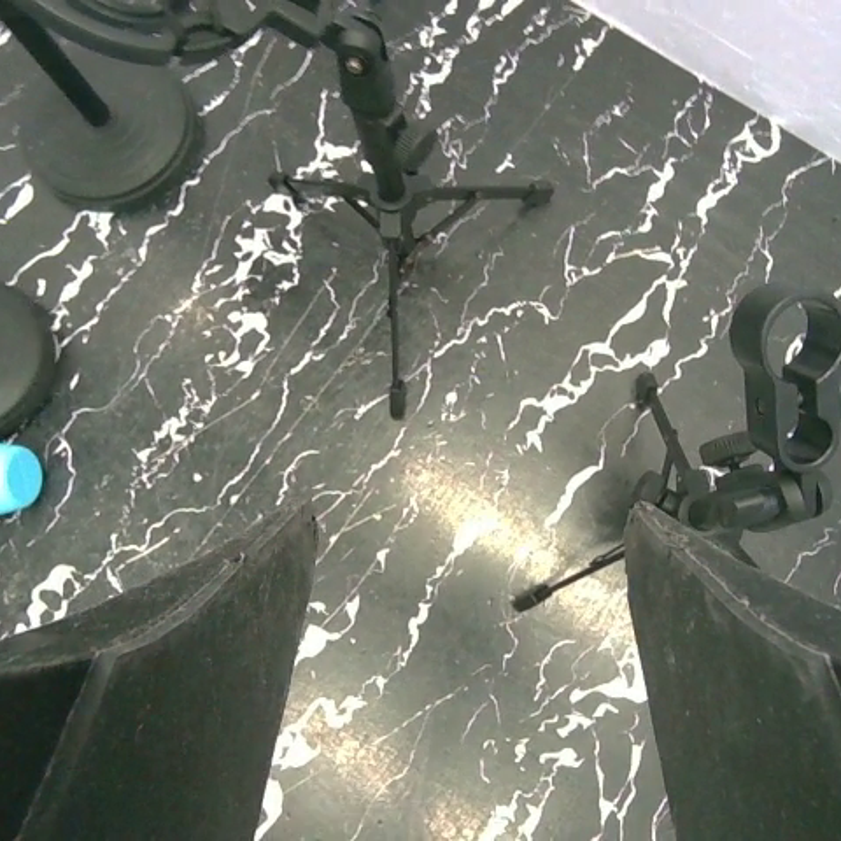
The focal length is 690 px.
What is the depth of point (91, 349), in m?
0.434
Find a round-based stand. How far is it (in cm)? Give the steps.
Location: (120, 165)
Endpoints: (23, 118), (198, 152)
Size in pixels = sqrt((198 - 23)**2 + (152 - 118)**2) = 178 px
Actual size ~ 11.4 cm
Distance from the camera = focal length * actual size / size in pixels = 690 * 11.4 / 178 = 44.2 cm
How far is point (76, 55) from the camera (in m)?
0.461
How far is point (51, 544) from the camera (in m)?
0.412
